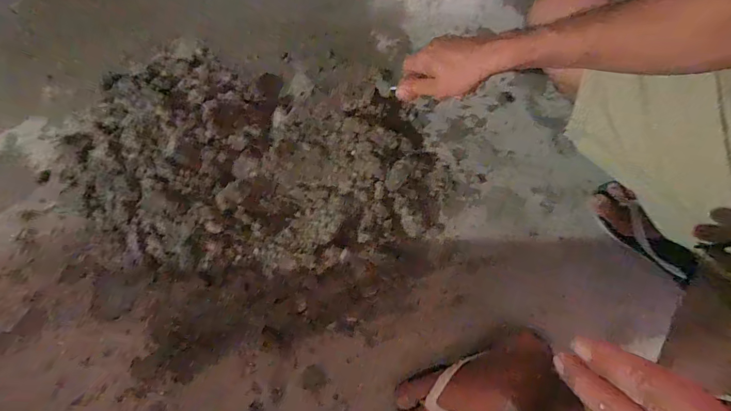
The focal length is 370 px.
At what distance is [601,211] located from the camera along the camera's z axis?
2.171 ft

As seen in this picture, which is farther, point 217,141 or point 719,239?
point 217,141

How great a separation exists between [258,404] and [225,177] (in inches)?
14.70

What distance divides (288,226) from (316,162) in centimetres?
12.0

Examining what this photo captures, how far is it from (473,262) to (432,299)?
99 mm

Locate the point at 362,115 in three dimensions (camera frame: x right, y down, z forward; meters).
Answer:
(-0.005, -0.163, 0.665)

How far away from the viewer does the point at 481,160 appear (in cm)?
69.0

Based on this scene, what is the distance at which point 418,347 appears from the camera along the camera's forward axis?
61.5 cm

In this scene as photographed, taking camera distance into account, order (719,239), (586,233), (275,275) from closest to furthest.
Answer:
1. (719,239)
2. (275,275)
3. (586,233)

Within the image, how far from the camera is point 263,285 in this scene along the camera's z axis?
588 mm

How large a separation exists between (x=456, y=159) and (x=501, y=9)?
0.341 m

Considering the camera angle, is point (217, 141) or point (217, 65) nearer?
point (217, 141)

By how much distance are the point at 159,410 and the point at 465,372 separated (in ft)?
1.626

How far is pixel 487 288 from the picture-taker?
643mm

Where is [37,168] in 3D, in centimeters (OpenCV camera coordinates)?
(-59.4, -6.7, 66.8)

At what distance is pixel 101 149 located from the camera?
0.633 m

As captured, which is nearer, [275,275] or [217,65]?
[275,275]

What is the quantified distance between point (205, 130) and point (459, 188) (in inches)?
17.78

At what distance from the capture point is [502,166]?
0.688 meters

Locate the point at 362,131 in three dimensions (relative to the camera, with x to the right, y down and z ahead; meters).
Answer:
(-0.006, -0.131, 0.658)

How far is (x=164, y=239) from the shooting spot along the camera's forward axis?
57.3 centimetres

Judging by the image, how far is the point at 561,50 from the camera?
1.286 ft

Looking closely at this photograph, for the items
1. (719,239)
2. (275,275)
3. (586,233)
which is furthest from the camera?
(586,233)
